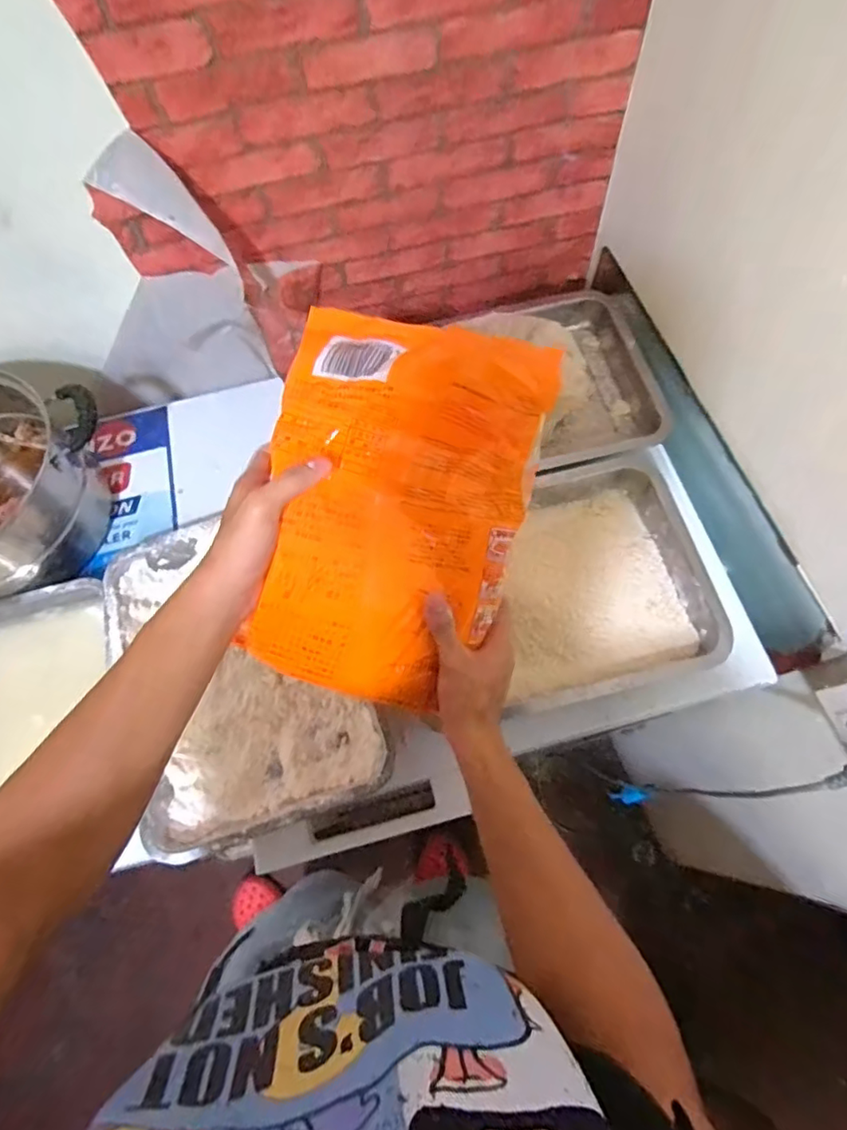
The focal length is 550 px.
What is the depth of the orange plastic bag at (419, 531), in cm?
44.8
